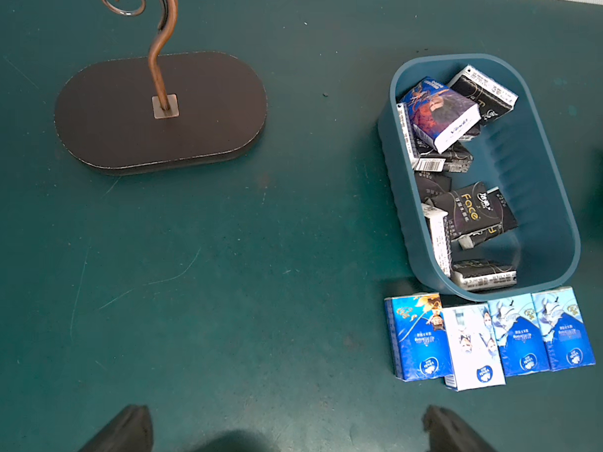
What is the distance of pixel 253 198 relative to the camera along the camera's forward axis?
357 millimetres

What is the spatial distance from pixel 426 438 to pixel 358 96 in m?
0.356

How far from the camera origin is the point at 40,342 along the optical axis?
0.291 metres

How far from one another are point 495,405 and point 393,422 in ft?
0.366

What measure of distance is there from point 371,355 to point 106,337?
0.842ft

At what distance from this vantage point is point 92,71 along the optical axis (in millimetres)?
351

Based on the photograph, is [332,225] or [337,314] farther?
[332,225]

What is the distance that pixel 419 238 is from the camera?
1.037 feet

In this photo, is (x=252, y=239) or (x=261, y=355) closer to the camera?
(x=261, y=355)

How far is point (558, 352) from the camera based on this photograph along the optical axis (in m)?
0.342

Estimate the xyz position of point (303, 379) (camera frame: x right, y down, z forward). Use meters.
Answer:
(0.002, 0.141, 0.321)

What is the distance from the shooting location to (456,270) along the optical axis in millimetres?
342

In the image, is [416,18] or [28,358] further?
[416,18]

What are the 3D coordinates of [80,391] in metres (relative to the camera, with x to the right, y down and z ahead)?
(-0.199, 0.139, 0.286)

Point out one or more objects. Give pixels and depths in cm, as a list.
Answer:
- storage box (533, 168): 36.1 cm

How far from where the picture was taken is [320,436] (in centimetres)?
31.1

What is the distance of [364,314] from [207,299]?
16.1 cm

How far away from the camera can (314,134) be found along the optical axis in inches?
15.27
